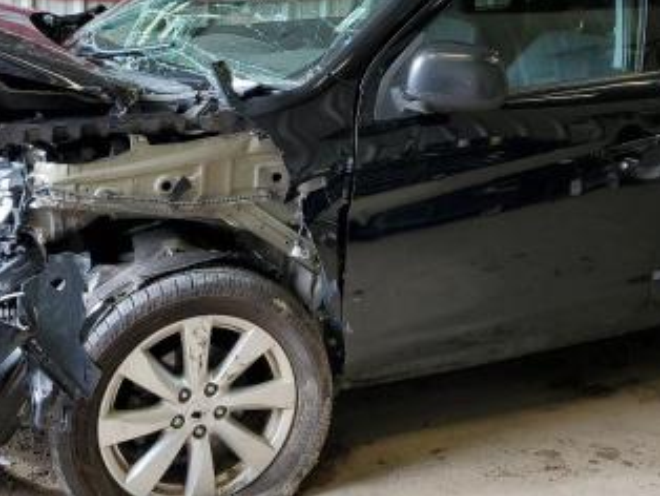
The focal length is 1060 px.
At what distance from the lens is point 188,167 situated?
252 centimetres

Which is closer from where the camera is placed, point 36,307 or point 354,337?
point 36,307

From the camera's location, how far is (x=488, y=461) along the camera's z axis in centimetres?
323

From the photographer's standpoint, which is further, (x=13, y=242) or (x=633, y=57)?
(x=633, y=57)

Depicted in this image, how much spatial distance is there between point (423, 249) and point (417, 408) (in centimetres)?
87

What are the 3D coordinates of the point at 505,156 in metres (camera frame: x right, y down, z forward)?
(0.49, -0.25, 2.92)

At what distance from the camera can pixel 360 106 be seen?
271cm

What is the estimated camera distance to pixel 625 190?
10.4 feet

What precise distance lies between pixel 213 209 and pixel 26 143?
1.56 feet

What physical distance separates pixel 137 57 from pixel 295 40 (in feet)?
1.58

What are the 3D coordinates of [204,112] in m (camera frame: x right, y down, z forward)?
(-0.31, -0.33, 2.58)

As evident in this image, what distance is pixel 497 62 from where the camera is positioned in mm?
2745

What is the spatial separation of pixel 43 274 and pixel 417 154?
1.00 m

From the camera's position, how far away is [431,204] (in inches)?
111

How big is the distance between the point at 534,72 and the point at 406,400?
1.20 meters

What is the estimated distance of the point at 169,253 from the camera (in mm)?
2588

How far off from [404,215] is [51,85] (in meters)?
0.96

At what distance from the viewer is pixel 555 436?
3.41 m

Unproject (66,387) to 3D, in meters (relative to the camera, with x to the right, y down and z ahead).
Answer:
(-0.60, 0.32, 2.44)

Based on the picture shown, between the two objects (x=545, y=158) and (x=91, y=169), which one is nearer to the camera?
(x=91, y=169)

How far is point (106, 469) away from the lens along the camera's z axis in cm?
262
